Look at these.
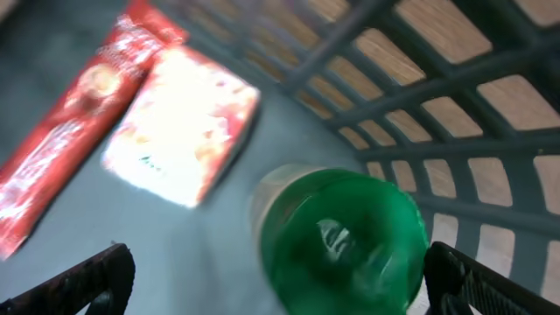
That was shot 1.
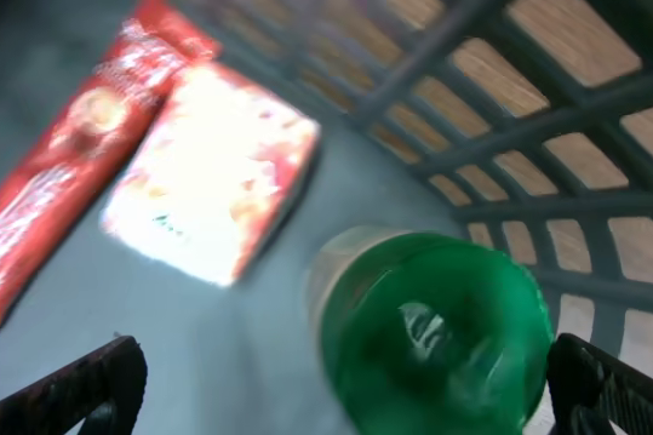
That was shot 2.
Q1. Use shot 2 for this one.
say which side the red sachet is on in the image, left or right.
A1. left

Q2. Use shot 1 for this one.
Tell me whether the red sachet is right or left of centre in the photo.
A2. left

